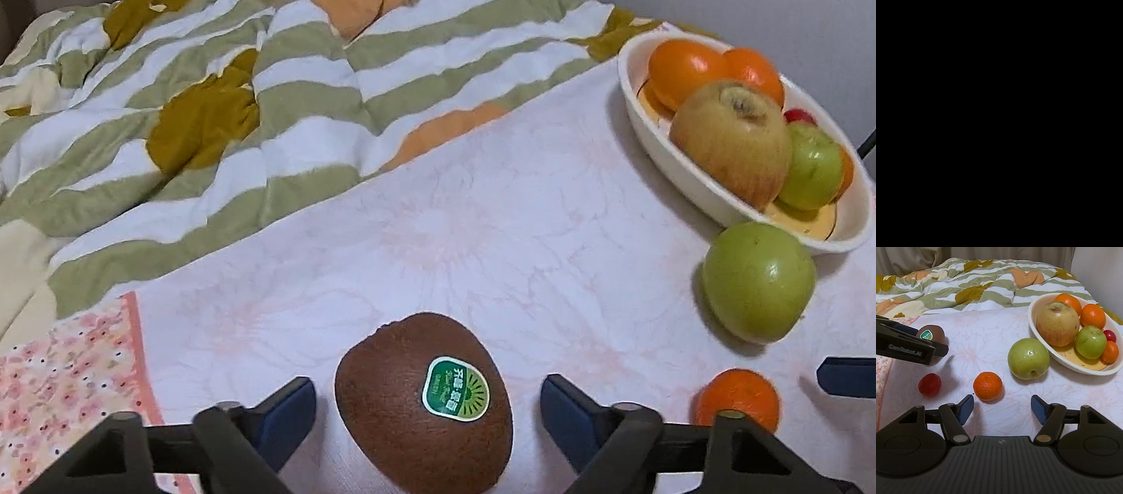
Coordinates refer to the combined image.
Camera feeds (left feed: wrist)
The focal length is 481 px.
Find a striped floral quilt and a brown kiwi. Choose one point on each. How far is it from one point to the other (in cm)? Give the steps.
Striped floral quilt: at (206, 96), depth ≈ 51.5 cm
Brown kiwi: at (423, 407), depth ≈ 13.4 cm
Difference in the image plane ≈ 37.5 cm
Depth difference = 51.5 - 13.4 = 38.1 cm
Total distance = √(difference in the image plane² + depth difference²) = √(37.5² + 38.1²) = 53.5 cm
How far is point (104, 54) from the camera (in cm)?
63.1
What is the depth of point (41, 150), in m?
0.474
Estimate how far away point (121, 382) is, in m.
0.173
